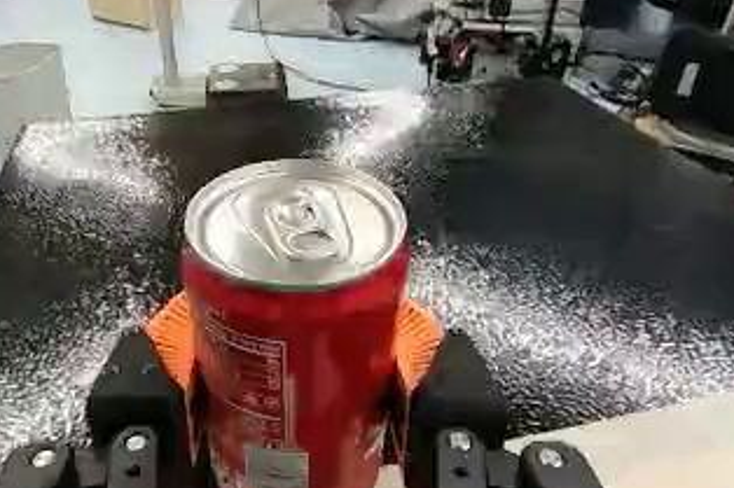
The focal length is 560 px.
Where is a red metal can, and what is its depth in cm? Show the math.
Location: (295, 386)
Edge pixels: (197, 346), (391, 346)
Span in the image = 391 - 197 = 194 px
True span ≈ 4.8 cm
Depth = focal length · true span / span in the image = 560 · 4.8 / 194 = 13.9 cm
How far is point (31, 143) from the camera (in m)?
0.427
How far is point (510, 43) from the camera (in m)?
2.242
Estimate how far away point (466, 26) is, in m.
2.188
